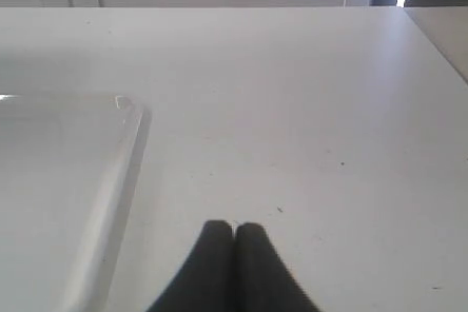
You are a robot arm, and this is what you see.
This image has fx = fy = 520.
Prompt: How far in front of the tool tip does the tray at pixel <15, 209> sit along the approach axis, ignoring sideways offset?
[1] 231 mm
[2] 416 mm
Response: 1

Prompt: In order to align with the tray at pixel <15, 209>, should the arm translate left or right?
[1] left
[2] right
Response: 1

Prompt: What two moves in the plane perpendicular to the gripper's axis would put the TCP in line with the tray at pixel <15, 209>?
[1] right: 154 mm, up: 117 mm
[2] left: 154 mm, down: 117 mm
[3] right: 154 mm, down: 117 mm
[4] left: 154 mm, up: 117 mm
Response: 2

